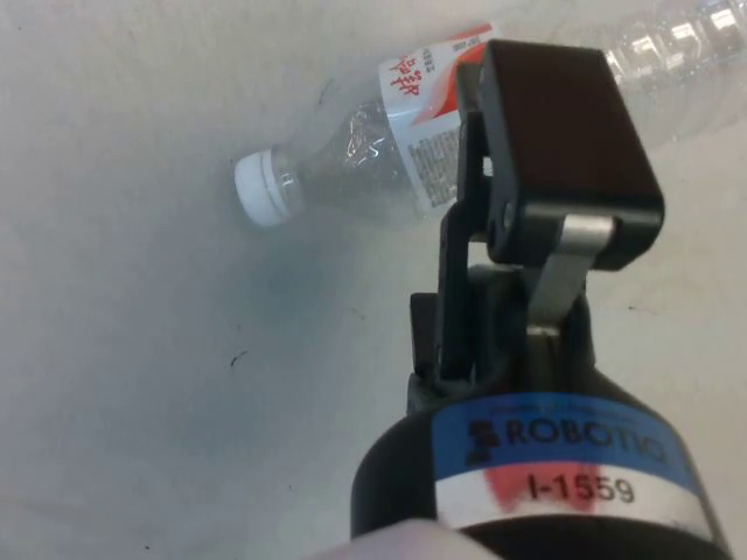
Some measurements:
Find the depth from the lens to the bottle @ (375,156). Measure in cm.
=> approx. 27.4 cm
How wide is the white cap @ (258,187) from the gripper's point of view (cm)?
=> approx. 1.8 cm
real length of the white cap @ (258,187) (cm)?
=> approx. 3.1 cm
